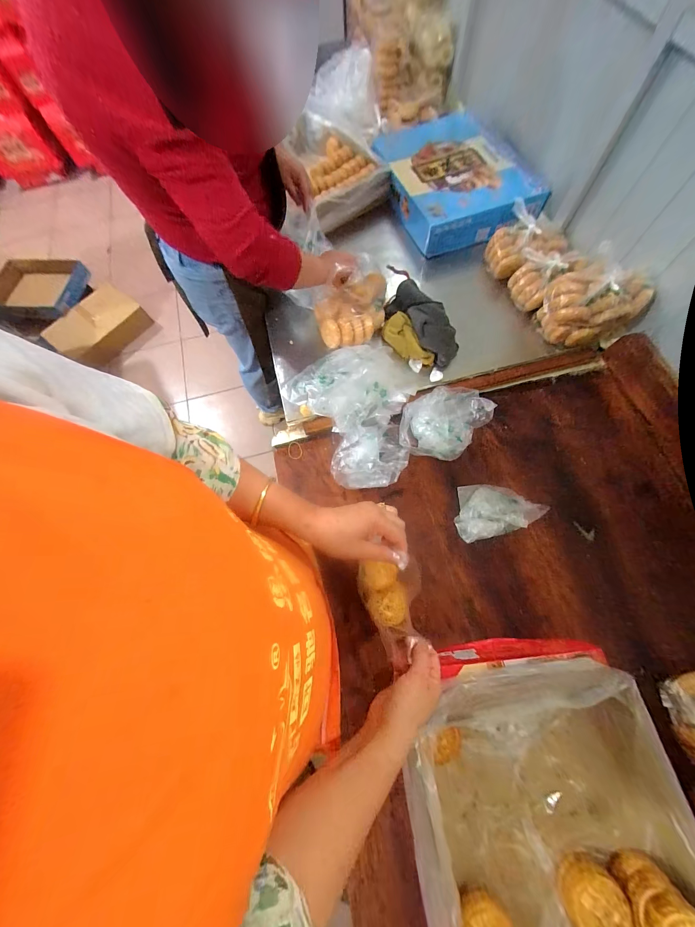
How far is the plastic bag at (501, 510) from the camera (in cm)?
64.5
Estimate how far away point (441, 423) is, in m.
0.663
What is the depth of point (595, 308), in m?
0.616
